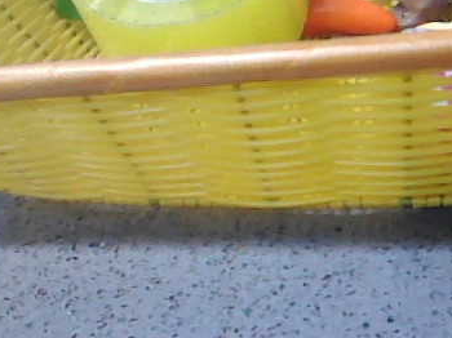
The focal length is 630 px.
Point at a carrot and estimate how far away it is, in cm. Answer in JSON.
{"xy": [337, 12], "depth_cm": 32.7}
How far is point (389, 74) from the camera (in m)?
0.16
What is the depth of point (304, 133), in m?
0.18
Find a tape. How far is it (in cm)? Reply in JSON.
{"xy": [257, 5], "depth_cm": 27.5}
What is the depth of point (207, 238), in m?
0.23
